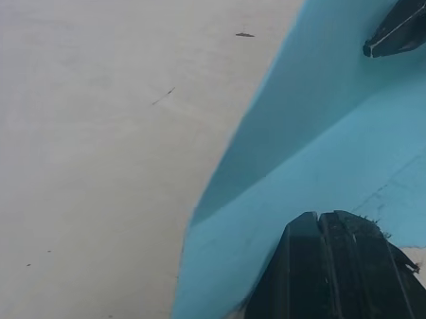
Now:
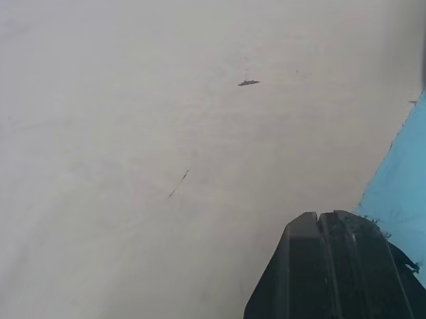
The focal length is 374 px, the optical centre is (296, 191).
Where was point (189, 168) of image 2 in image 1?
[176, 88]
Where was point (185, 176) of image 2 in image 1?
[171, 93]
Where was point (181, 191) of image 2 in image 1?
[164, 104]
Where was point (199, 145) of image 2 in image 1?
[189, 72]
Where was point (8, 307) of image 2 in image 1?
out of view
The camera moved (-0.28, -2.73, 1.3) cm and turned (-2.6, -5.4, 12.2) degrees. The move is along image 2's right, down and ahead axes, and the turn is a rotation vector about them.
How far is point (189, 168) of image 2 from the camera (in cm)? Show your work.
Match in image 1: (176, 88)
Lens distortion: small
Corrected for the turn = (176, 88) rotated by (2.6, 5.4, -12.2) degrees = (192, 96)
Parallax in y = 96 - 168 = -72 px
Pixels from centre = 96 - 191 = -95 px
Depth = (focal length * move down - pixels from centre * move ahead) / parallax = (374 * (-2.73) - (-95) * 1.3) / (-72) = (-1021.02 - (-123.5)) / (-72) = -897.52 / (-72) = 12.5 cm
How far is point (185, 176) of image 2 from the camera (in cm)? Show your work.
Match in image 1: (171, 93)
Lens distortion: small
Corrected for the turn = (171, 93) rotated by (2.6, 5.4, -12.2) degrees = (189, 102)
Parallax in y = 102 - 176 = -74 px
Pixels from centre = 102 - 191 = -89 px
Depth = (focal length * move down - pixels from centre * move ahead) / parallax = (374 * (-2.73) - (-89) * 1.3) / (-74) = (-1021.02 - (-115.7)) / (-74) = -905.32 / (-74) = 12.2 cm
